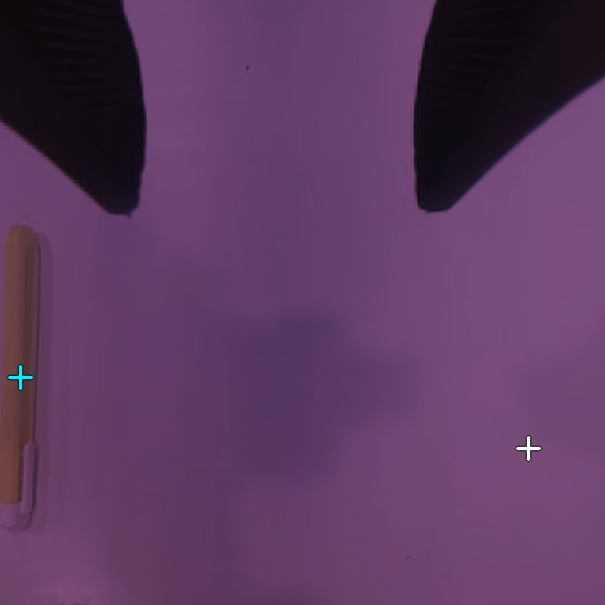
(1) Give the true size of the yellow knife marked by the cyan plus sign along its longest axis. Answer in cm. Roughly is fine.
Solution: 13 cm.
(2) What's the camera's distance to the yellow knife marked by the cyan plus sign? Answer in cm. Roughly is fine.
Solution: 30 cm.
